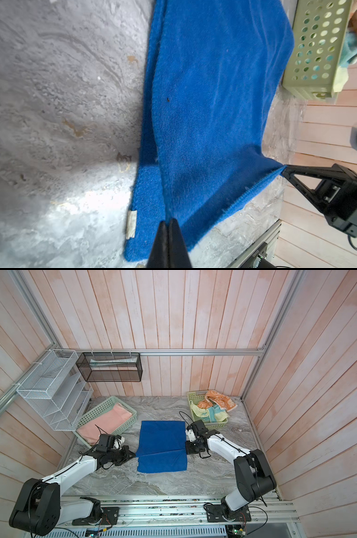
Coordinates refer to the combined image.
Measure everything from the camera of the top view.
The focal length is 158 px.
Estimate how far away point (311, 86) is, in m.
0.32
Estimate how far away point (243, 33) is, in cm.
19.1
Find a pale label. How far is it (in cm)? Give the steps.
Location: (131, 223)
Opposite edges: (130, 237), (132, 210)
Apparent span = √((132 − 130)² + (237 − 210)²) = 27 px
Real span ≈ 2.4 cm
Depth = focal length × real span / apparent span = 158 × 2.4 / 27 = 14.0 cm
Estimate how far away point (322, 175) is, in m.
0.25
